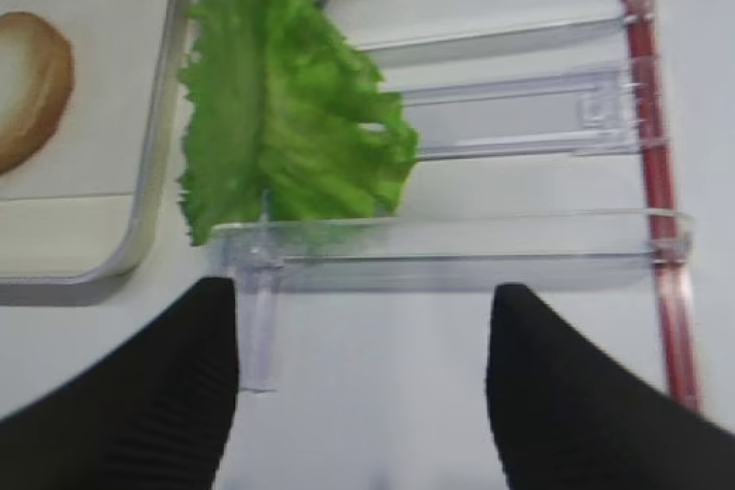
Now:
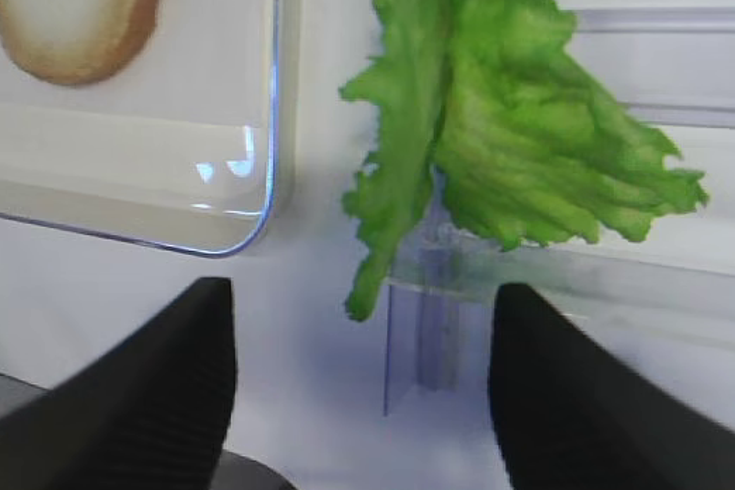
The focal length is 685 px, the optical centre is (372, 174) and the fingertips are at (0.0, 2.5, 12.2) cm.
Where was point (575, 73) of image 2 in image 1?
[324, 28]
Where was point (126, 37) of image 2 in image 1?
[32, 130]
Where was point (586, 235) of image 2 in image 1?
[365, 214]
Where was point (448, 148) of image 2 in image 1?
[267, 145]
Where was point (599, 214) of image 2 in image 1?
[370, 189]
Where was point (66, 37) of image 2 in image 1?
out of view
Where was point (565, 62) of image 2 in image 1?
[319, 21]
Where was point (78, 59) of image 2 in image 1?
out of view
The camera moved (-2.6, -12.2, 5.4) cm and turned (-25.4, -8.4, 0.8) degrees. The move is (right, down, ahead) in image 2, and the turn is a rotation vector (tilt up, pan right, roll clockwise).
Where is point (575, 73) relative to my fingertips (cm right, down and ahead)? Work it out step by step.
Match in image 1: (324, 28)
Lens distortion: small
Without the rotation = (324, 28) rotated by (25.4, 8.4, -0.8) degrees = (422, -351)
Disparity in y = -351 - 73 = -424 px
Pixels from centre = -351 - 174 = -525 px
Depth = (focal length × move down - pixels from centre × move ahead) / disparity = (685 × (-12.2) - (-525) × 5.4) / (-424) = (-8357 - (-2835)) / (-424) = -5522 / (-424) = 13.0 cm
Right of the camera = (x - centre x) × depth / focal length = (575 - 372) × 13.0 / 685 = 3.9 cm
Down from the camera = (y - centre y) × depth / focal length = (73 - 174) × 13.0 / 685 = -1.9 cm
Offset = (right, down, depth) - fingertips = (3.9, -1.9, 13.0) - (0.0, 2.5, 12.2) = (3.9, -4.4, 0.8) cm
Is that point where the fingertips would close? no
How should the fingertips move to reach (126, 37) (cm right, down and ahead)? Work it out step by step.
Match in image 1: (32, 130)
Lens distortion: small
Without the rotation = (32, 130) rotated by (25.4, 8.4, -0.8) degrees = (112, -188)
Disparity in y = -188 - 37 = -225 px
Pixels from centre = -188 - 174 = -362 px
Depth = (focal length × move down - pixels from centre × move ahead) / disparity = (685 × (-12.2) - (-362) × 5.4) / (-225) = (-8357 - (-1954.8)) / (-225) = -6402.2 / (-225) = 28.5 cm
Right of the camera = (x - centre x) × depth / focal length = (126 - 372) × 28.5 / 685 = -10.2 cm
Down from the camera = (y - centre y) × depth / focal length = (37 - 174) × 28.5 / 685 = -5.7 cm
Offset = (right, down, depth) - fingertips = (-10.2, -5.7, 28.5) - (0.0, 2.5, 12.2) = (-10.2, -8.2, 16.3) cm
Is that point where the fingertips would close? no
